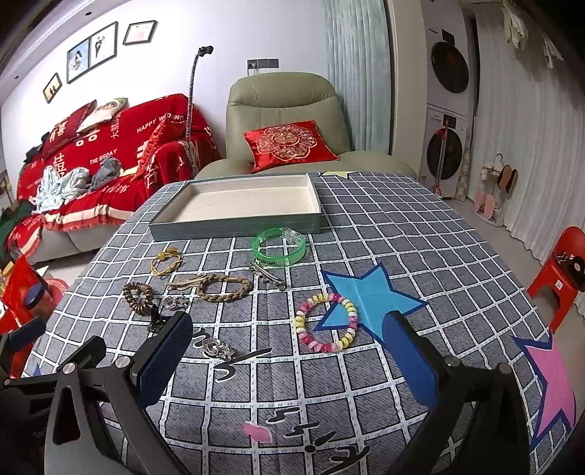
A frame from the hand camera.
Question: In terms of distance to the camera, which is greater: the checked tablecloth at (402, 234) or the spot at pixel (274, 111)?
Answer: The spot at pixel (274, 111), it's more distant.

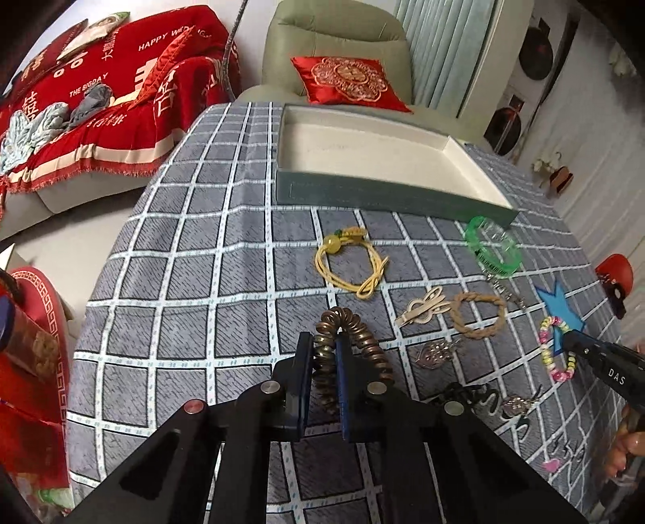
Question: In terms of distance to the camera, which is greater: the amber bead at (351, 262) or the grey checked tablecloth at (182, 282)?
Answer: The amber bead, it's more distant.

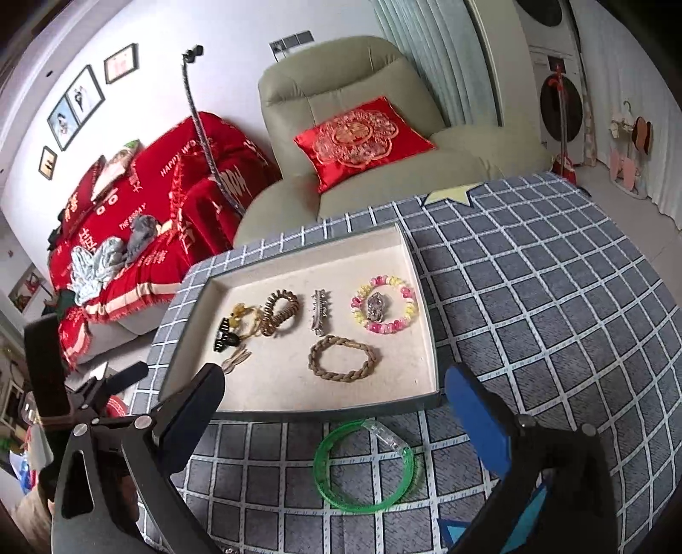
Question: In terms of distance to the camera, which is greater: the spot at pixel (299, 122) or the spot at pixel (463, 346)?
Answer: The spot at pixel (299, 122), it's more distant.

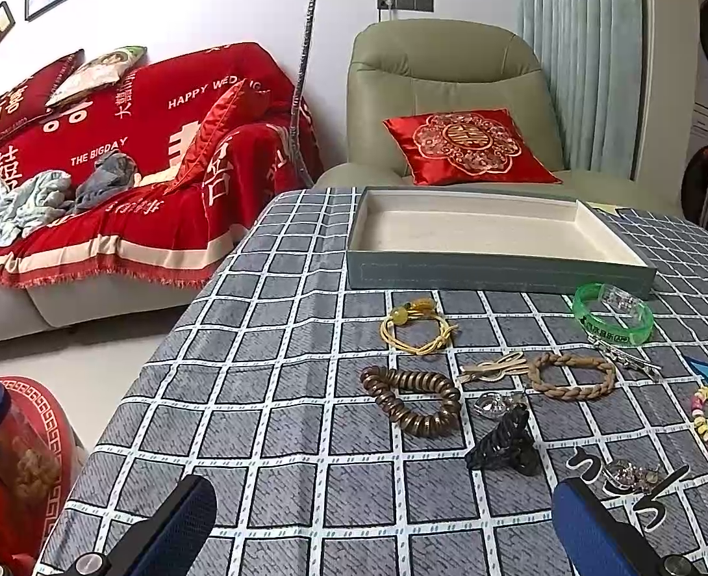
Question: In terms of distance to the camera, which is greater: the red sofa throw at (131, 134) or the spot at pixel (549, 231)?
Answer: The red sofa throw at (131, 134), it's more distant.

